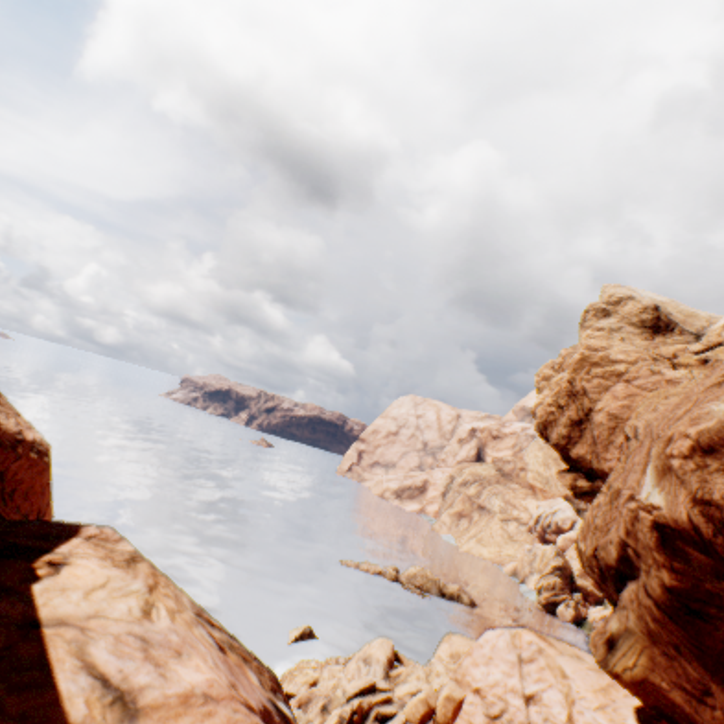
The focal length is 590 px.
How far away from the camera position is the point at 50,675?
8.51 m

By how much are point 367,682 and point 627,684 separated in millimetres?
15112

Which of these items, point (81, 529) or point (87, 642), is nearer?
point (87, 642)

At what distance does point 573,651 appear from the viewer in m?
35.0

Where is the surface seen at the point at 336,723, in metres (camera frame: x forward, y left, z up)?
(34.70, 1.79, -19.74)

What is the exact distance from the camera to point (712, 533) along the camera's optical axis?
21.5m

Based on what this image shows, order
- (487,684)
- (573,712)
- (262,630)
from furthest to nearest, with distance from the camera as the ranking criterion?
(262,630), (487,684), (573,712)

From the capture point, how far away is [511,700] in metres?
34.1

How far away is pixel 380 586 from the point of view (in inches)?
2975

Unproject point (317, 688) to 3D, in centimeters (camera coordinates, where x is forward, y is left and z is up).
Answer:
(3895, 316, -2020)

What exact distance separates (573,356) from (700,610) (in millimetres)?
44926

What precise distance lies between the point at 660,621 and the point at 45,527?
22.3m

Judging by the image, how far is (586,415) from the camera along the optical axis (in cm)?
6329

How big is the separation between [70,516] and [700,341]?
229 feet

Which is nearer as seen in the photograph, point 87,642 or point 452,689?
point 87,642

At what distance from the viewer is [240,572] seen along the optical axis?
64.0 m

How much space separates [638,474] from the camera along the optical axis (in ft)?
82.7

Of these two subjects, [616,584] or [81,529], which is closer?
[81,529]

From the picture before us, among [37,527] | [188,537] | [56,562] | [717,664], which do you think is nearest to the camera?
[56,562]

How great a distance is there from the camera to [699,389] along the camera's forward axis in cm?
2465

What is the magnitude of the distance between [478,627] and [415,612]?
7696 millimetres

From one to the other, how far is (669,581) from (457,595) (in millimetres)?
60499

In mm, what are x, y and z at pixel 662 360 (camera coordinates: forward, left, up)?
(64425, -29359, 618)
